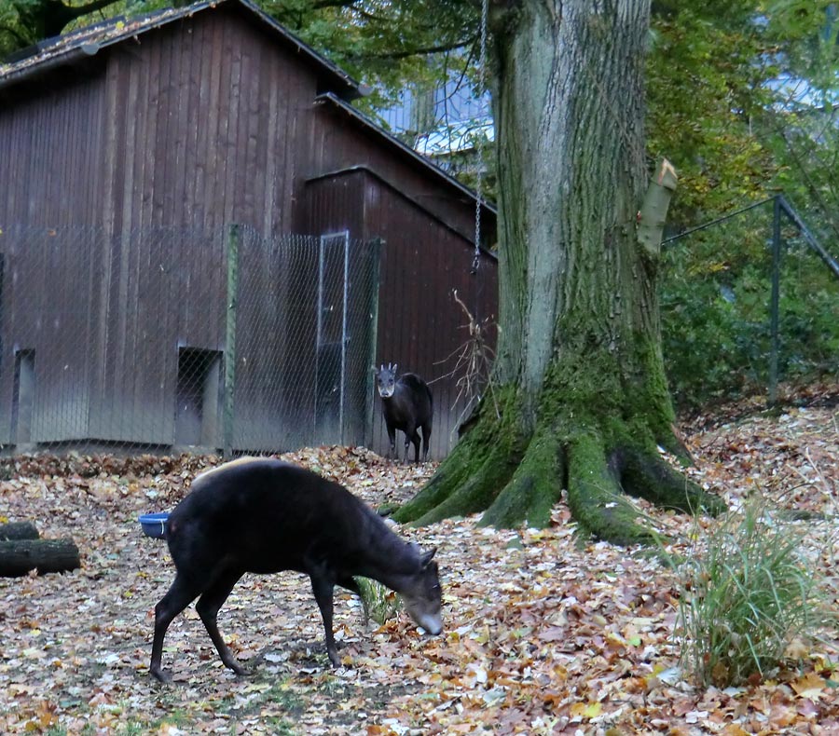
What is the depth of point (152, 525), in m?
9.906
